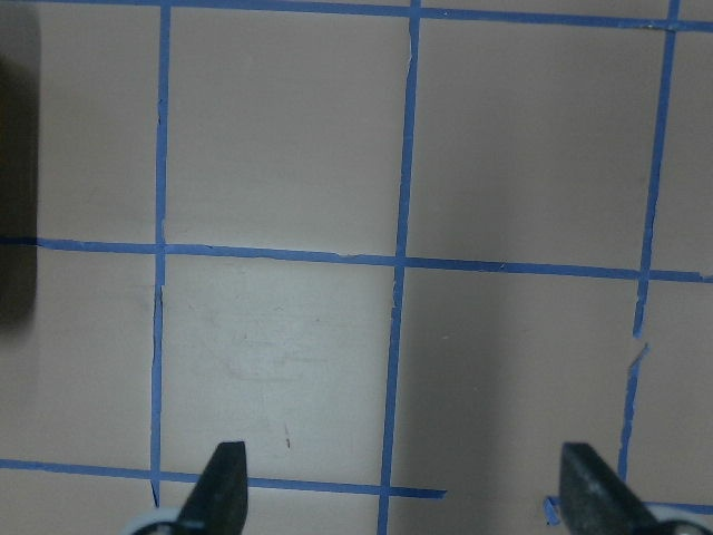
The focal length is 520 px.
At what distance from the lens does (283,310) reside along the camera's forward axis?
0.518m

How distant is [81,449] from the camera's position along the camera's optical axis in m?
0.536

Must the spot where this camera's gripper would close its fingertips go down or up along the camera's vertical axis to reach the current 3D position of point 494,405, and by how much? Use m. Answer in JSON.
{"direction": "down", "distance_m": 0.082}

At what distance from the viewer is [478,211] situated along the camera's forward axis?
1.655ft

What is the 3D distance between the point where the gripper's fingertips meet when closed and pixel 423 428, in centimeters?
38.4

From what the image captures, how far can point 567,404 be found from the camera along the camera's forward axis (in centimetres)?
52.0

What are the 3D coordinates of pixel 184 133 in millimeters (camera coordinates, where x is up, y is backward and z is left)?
(130, -503, 173)

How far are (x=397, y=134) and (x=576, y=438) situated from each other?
1.166ft

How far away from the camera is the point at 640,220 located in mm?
502

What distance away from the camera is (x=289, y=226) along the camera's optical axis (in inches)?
20.08

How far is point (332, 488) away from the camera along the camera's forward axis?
21.03 inches

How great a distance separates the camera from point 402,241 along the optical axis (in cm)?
50.9

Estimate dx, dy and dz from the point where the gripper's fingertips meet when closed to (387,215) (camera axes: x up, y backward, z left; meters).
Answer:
(0.109, -0.346, -0.014)

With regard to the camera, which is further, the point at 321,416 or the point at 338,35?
the point at 321,416

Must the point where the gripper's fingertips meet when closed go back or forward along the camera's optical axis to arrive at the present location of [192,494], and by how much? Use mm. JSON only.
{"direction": "back", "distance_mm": 43}

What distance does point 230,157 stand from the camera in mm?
505

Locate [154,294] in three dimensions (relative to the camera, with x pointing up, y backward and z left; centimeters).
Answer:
(-2.8, -51.9, 20.9)

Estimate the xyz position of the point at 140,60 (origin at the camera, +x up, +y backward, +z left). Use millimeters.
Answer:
(199, -498, 213)

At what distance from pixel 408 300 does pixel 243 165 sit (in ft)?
0.689

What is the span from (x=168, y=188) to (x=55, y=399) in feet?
0.820

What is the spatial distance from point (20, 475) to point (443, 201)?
0.525 meters

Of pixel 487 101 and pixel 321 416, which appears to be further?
pixel 321 416

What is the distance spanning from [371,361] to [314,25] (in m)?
0.332

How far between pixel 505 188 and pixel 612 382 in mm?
223
